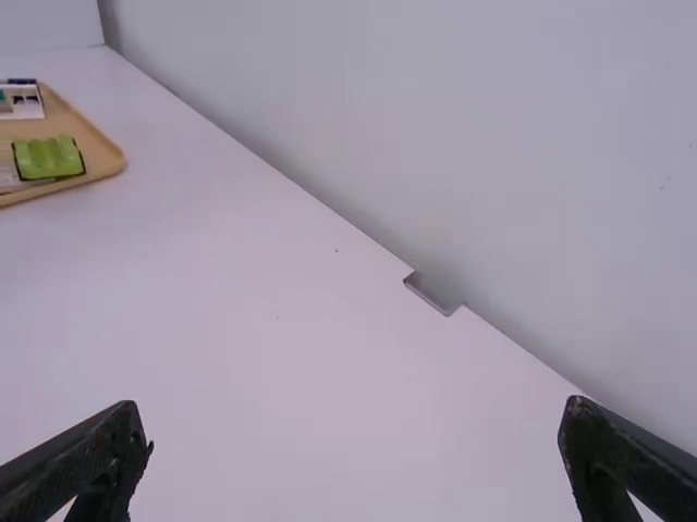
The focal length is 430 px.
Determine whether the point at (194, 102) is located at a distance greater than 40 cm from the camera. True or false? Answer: true
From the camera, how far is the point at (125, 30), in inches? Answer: 28.8 in
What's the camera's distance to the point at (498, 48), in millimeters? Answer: 356 mm
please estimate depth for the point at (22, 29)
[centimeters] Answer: 65.6 cm
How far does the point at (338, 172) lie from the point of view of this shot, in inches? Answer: 21.4 in
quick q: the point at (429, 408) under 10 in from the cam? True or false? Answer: false
